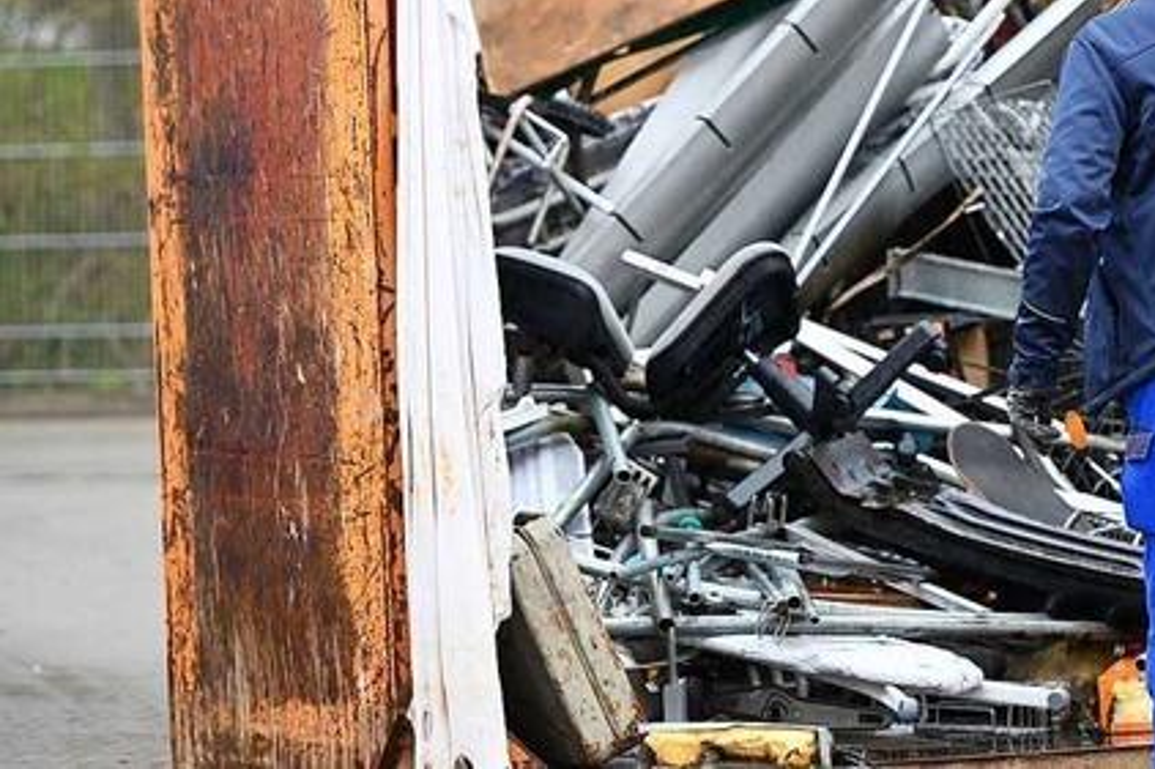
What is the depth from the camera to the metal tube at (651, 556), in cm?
1035.3
